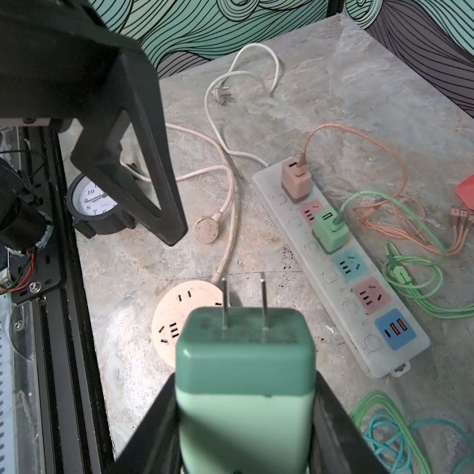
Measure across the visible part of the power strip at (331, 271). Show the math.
True span ≈ 8.2 cm
Endpoints: (312, 285), (363, 249)
Apparent span = √((363 - 312)² + (285 - 249)²) = 62 px
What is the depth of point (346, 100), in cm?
52.1
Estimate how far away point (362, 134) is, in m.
0.475
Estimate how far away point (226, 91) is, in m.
0.554
